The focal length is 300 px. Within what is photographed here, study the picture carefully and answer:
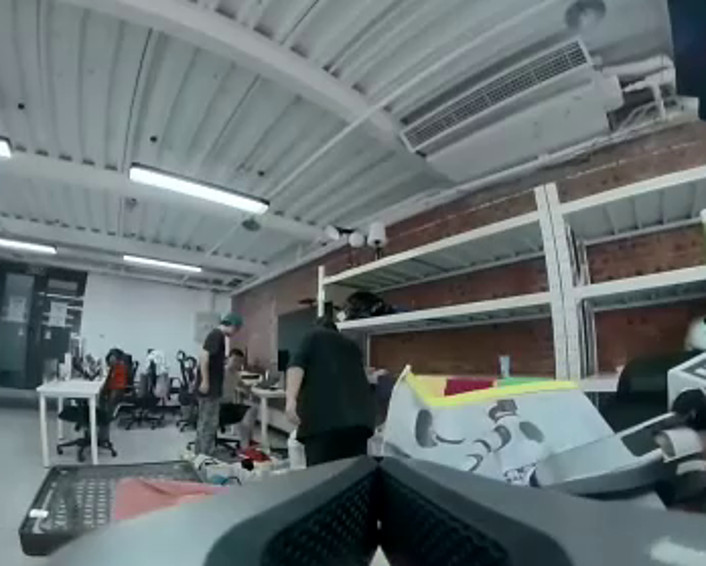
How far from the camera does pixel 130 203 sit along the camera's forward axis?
3.23 m

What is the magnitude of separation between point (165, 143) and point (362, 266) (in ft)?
6.53

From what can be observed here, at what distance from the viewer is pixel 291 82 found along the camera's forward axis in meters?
1.62

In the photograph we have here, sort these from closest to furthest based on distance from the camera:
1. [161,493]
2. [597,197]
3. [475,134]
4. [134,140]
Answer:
[161,493] → [597,197] → [475,134] → [134,140]

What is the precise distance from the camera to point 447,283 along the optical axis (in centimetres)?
245.1

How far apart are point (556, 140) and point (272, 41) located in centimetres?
189.4

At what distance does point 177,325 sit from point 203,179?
3377 millimetres

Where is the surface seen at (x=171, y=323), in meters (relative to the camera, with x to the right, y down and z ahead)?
(-3.313, 0.696, 5.144)

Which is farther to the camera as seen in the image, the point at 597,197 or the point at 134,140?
the point at 134,140

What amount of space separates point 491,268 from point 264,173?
2229 mm

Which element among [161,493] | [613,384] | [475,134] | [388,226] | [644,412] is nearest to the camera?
[161,493]

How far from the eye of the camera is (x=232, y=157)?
102.45 inches

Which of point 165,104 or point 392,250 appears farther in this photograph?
point 392,250

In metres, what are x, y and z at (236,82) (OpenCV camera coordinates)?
(-0.784, -1.348, 1.819)

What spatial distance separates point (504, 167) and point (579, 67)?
977 mm

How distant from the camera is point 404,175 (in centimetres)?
284.1

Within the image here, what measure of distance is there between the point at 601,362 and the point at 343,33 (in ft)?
7.92

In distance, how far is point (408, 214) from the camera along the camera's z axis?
293.5cm

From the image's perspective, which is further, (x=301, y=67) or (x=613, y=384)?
(x=301, y=67)

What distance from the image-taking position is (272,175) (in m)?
2.91

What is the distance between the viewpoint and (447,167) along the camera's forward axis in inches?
86.26

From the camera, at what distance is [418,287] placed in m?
2.65

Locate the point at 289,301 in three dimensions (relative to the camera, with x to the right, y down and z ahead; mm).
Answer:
(-968, 271, 4586)
